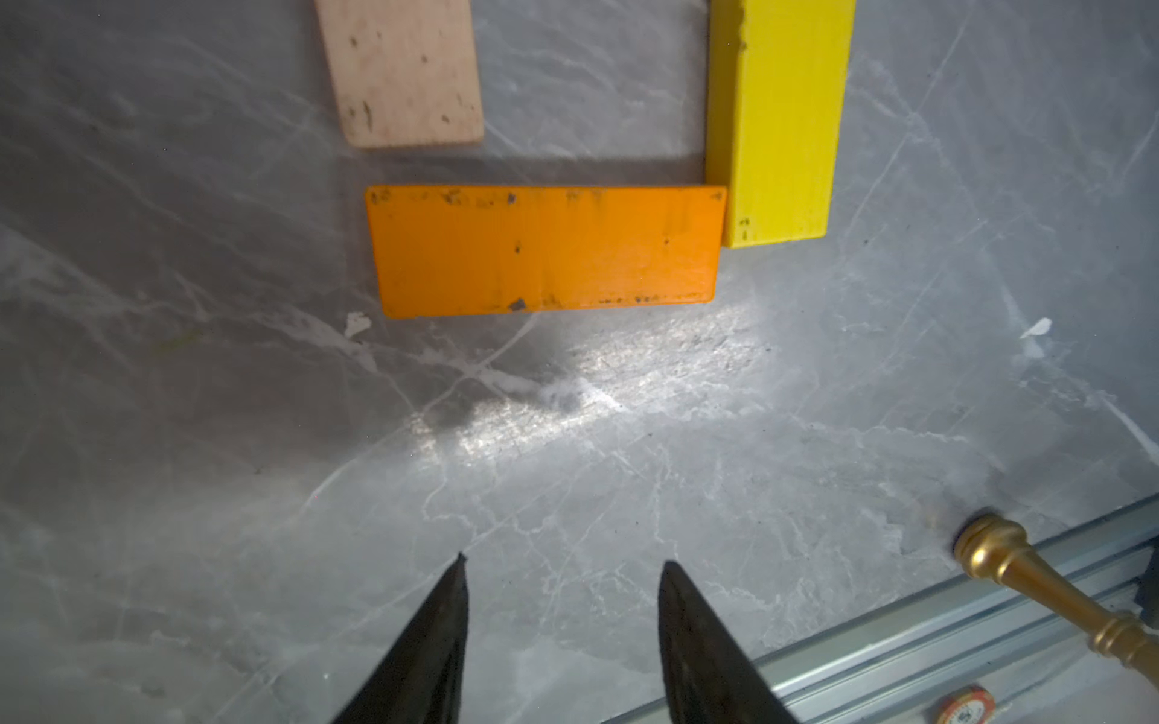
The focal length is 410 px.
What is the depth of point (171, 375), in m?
0.104
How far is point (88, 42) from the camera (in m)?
0.081
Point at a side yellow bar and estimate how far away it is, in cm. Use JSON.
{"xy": [778, 119], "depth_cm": 10.0}
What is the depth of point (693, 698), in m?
0.078
